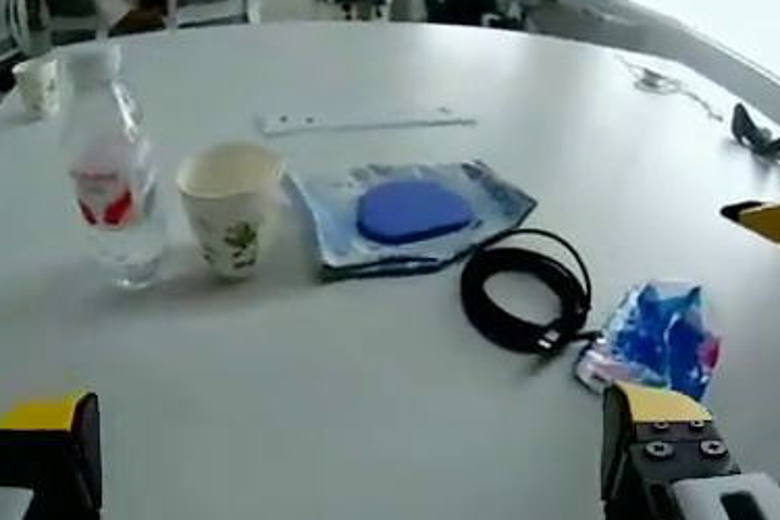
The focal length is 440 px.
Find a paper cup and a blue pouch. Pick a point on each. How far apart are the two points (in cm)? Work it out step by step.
Paper cup: at (231, 206), depth: about 27.5 cm
Blue pouch: at (410, 206), depth: about 39.0 cm
Gap in the image plane: about 13.2 cm
Depth gap = 39.0 - 27.5 = 11.5 cm
Total distance = sqrt(gap in the image plane^2 + depth gap^2) = sqrt(13.2^2 + 11.5^2) = 17.5 cm
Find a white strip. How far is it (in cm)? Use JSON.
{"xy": [369, 121], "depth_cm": 56.1}
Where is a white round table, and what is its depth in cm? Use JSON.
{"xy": [317, 508], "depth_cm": 19.0}
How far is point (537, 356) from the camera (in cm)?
27.6
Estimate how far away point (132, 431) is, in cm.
21.3
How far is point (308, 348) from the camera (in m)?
0.278
